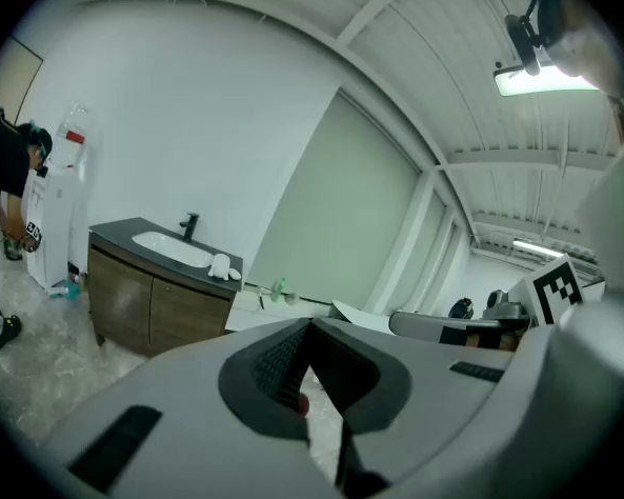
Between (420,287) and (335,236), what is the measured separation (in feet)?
6.760

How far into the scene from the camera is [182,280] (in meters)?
0.546

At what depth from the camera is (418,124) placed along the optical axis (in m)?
1.254

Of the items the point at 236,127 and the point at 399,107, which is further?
the point at 399,107

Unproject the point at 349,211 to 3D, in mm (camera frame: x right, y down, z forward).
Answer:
(376, -379, 1520)

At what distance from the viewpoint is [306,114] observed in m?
0.958

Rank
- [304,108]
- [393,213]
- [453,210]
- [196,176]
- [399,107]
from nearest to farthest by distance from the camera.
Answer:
1. [196,176]
2. [304,108]
3. [399,107]
4. [393,213]
5. [453,210]

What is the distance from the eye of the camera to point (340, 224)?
4.978ft

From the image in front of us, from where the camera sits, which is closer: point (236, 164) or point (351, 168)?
point (236, 164)

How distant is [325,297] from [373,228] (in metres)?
0.928

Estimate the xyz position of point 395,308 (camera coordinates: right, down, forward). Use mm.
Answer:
(1350, 976, 2356)

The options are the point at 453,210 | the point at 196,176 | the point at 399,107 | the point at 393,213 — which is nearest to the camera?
the point at 196,176

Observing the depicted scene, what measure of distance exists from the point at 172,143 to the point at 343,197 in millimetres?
1421

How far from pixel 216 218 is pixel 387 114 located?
1.859 metres

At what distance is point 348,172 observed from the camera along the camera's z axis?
4.580 feet

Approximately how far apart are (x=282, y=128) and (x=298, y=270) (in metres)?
1.172

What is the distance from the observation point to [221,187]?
2.928ft

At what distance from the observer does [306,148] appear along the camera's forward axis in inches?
46.19

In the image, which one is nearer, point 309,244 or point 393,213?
point 309,244

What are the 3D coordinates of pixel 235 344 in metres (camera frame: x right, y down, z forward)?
(-0.039, 0.049, 0.070)

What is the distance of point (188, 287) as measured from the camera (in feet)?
1.884

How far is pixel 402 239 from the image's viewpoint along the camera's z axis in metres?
1.887

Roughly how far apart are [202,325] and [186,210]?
2.323 feet
